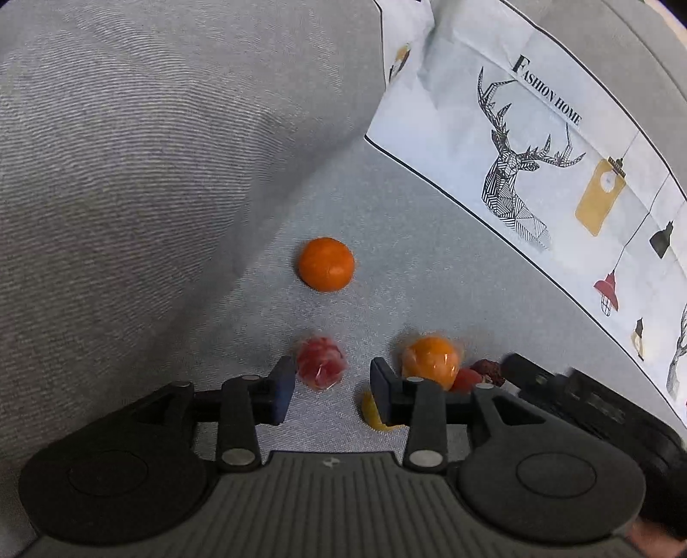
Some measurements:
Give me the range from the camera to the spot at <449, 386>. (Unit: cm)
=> 20.3
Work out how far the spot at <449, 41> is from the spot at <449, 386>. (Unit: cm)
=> 40.0
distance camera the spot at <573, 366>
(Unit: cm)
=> 28.7
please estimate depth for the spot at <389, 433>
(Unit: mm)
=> 196
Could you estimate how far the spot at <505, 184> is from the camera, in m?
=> 0.355
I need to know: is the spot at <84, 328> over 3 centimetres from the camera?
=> yes
